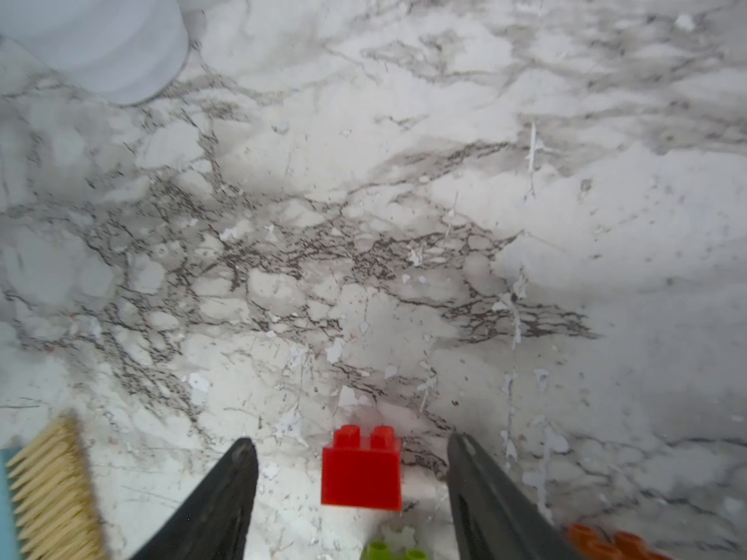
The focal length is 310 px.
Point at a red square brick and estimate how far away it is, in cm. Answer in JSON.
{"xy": [362, 470], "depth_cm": 12.6}
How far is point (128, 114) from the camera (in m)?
0.259
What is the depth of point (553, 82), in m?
0.191
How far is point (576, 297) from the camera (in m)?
0.155
